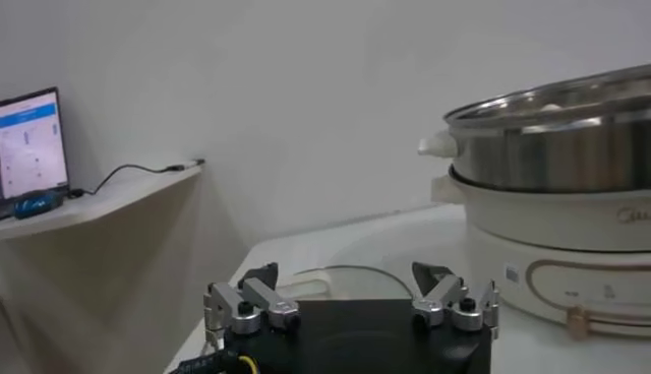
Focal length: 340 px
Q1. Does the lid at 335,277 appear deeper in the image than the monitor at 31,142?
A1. no

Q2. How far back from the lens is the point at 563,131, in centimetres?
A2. 27.3 cm

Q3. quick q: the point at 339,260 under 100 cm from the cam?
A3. yes

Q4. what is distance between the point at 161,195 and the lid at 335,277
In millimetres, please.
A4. 508 mm

